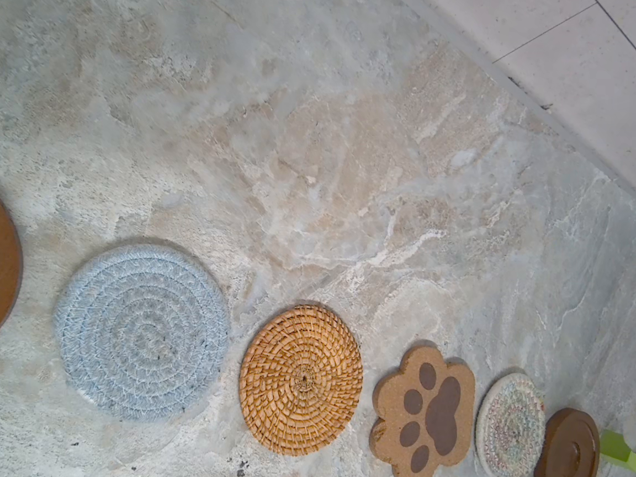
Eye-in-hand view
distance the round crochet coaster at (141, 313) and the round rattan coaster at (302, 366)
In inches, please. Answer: 4.8 inches
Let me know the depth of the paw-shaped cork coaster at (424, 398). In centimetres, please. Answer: 32.7 centimetres
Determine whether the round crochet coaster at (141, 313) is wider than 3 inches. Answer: Yes
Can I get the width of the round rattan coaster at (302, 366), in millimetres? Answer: 102 millimetres
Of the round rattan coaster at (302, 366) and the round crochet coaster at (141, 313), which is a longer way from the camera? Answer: The round rattan coaster
